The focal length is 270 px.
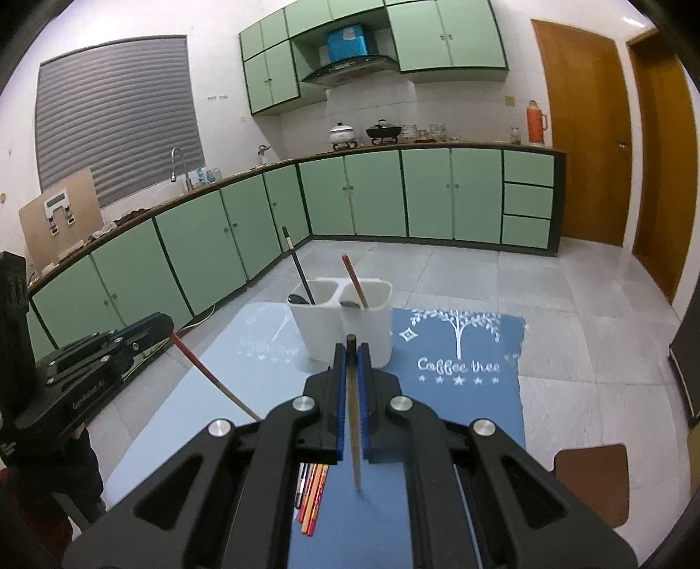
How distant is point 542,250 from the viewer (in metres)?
1.578

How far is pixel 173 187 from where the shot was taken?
1667mm

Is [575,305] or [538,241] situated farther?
[538,241]

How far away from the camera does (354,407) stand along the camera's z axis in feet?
0.376

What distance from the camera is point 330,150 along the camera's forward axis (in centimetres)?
249.4

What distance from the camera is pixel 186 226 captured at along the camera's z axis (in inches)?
53.40

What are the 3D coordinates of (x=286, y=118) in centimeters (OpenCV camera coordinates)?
(-71.0, -185.3, 249.2)

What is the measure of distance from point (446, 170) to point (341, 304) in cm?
167.7

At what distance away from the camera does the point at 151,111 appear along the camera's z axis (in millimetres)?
1294

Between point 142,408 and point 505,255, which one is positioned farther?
point 505,255

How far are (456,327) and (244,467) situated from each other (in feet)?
1.491

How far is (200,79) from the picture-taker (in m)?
1.548

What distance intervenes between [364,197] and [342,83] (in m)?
1.250

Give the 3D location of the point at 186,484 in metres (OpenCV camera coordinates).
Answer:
(-0.043, 0.052, 0.046)

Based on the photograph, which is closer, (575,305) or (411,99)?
(575,305)

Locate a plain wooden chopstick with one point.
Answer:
[353, 431]

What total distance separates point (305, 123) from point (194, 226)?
1.779 m

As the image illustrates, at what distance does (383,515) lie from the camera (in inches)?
8.30
